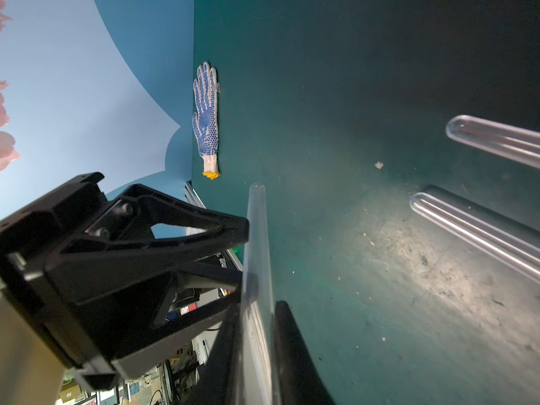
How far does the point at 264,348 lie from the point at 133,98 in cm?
60.6

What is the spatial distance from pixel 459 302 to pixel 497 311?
0.66 inches

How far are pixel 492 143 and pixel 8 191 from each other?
798 millimetres

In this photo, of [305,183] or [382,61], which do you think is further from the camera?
[305,183]

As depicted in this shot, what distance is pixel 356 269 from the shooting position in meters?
0.216

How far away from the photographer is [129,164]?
0.566 meters

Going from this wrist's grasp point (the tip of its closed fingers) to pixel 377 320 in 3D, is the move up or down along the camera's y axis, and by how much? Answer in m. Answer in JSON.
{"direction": "down", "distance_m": 0.047}

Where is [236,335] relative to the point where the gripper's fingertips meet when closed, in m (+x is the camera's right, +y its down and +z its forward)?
(-0.005, -0.002, -0.017)

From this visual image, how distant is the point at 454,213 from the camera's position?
0.152 meters

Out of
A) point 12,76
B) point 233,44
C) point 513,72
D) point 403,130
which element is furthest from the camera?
point 12,76

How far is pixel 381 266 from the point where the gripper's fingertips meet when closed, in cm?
13.9

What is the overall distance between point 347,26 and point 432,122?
0.103 meters

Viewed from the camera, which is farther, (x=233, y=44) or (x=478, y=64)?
(x=233, y=44)

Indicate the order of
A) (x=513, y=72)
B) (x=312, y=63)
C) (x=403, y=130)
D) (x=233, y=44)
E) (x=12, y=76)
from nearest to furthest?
(x=513, y=72)
(x=403, y=130)
(x=312, y=63)
(x=233, y=44)
(x=12, y=76)

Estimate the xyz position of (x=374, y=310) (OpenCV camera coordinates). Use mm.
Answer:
(89, 85, 208)

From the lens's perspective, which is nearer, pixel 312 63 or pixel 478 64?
pixel 478 64

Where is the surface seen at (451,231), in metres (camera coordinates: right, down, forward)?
(0.114, 0.016, 0.155)

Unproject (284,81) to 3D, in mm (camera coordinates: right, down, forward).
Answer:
(16, -131, 257)

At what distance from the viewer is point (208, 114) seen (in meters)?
0.436

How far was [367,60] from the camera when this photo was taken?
17.9 cm

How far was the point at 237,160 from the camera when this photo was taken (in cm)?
37.4

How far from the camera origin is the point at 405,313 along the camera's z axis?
18.7 cm

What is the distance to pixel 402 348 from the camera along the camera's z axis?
0.193 m

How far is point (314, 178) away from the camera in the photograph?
0.240 m

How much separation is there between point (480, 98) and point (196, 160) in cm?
52.5

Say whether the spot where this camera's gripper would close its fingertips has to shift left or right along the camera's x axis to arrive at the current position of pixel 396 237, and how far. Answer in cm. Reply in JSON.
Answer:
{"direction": "right", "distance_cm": 10.3}

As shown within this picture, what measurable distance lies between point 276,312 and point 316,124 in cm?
19.7
